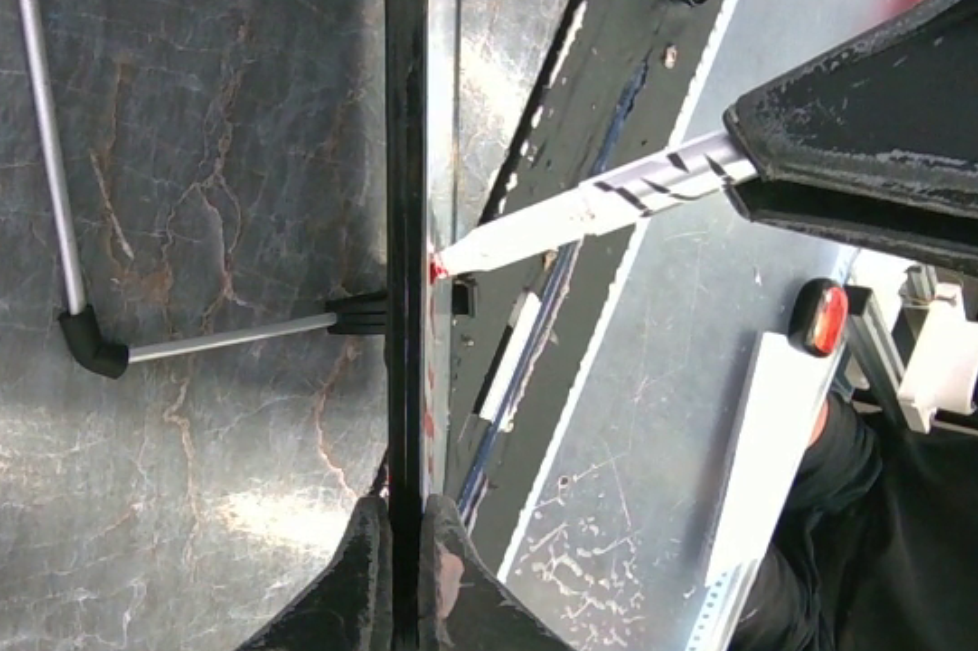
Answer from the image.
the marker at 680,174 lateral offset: Right: 4.7 centimetres.
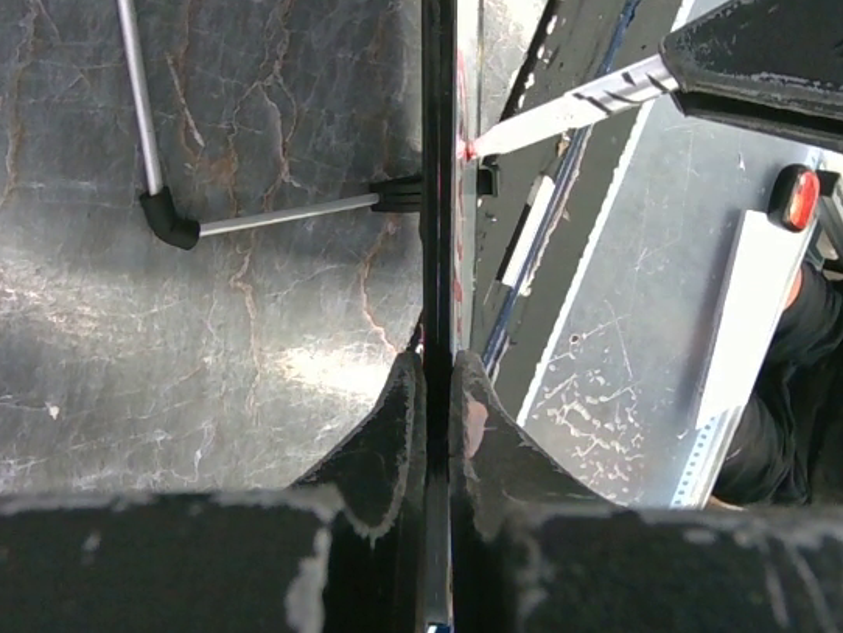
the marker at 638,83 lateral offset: Right: 4.9 centimetres.
